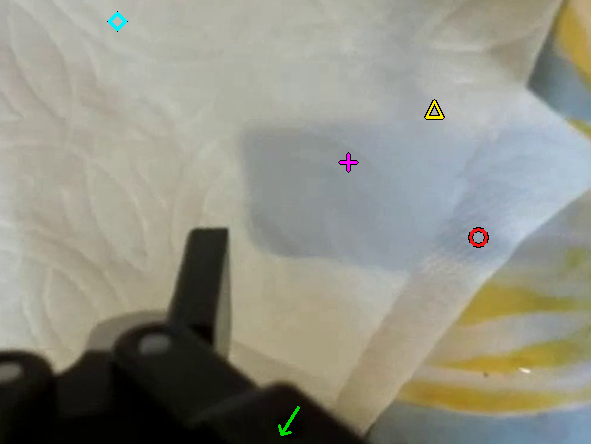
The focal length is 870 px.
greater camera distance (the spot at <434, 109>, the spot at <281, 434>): The spot at <434, 109>
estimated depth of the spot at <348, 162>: 0.184 meters
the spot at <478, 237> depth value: 0.186 meters
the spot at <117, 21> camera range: 0.179 meters
